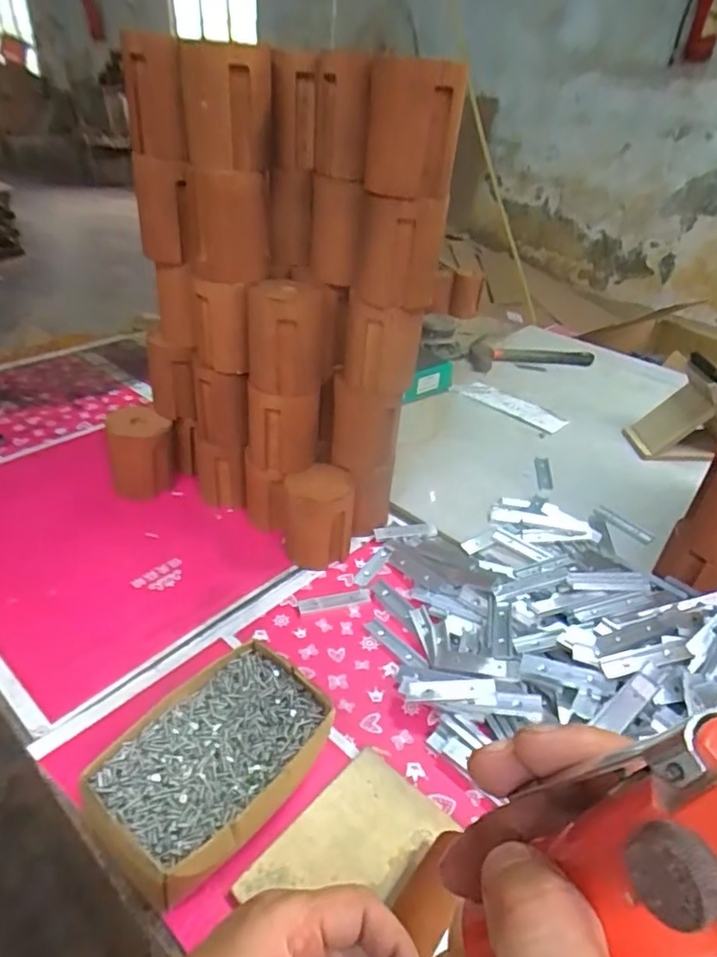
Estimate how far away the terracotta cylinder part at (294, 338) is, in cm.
61.6
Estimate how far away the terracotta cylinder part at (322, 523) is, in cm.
67.4
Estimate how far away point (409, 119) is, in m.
0.46
